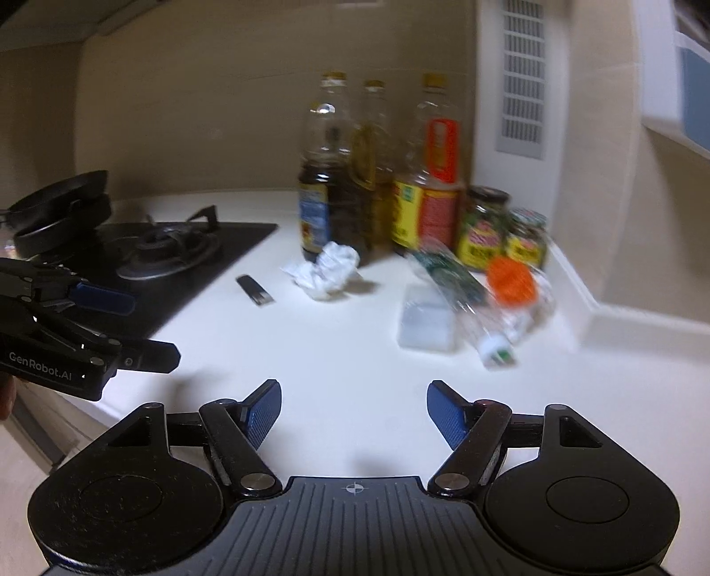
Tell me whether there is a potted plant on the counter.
No, there is no potted plant on the counter.
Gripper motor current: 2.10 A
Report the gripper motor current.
The gripper motor current is 2.10 A.
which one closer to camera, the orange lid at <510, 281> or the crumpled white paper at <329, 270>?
the orange lid
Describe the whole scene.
A kitchen counter has a stove with dark pans on the left and tall bottles and jars near the back. A crumpled white item, a small dark object and a cluster of plastic-looking items with something orange lie on the counter. Black gripper parts are visible along the bottom and left edges.
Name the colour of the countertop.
The countertop is white.
